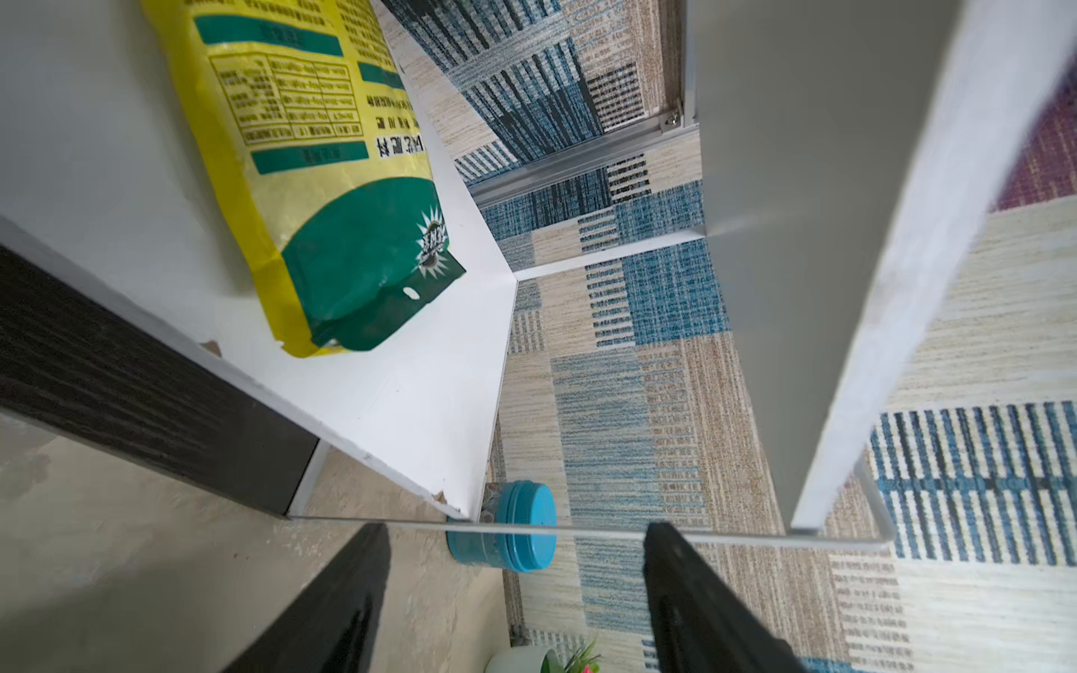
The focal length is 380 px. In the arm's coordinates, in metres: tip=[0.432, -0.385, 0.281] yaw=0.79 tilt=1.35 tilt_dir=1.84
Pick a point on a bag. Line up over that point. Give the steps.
Bag: at (293, 99)
Going straight down, the gripper lands at: (285, 547)
Offset right in the picture ≈ -0.067 m (as if seen from straight overhead; perspective puts the point's pixel right of the landing spot)
Offset up in the picture ≈ 0.114 m
Picture right, in the arm's axes = (cos(yaw), sin(yaw)) = (cos(0.79), sin(0.79)) = (0.704, 0.710)
Picture up, in the arm's axes = (-sin(yaw), cos(yaw)) = (-0.710, 0.704)
Move = offset right × picture right + offset up × picture up = -0.067 × (0.704, 0.710) + 0.114 × (-0.710, 0.704) = (-0.128, 0.033) m
Target = tip + move = (0.432, -0.385) + (-0.128, 0.033) = (0.304, -0.352) m
Length of the move = √((-0.128)² + 0.033²) = 0.132 m
Lined up before moving (within 0.02 m)? 0.132 ≥ 0.02, so no
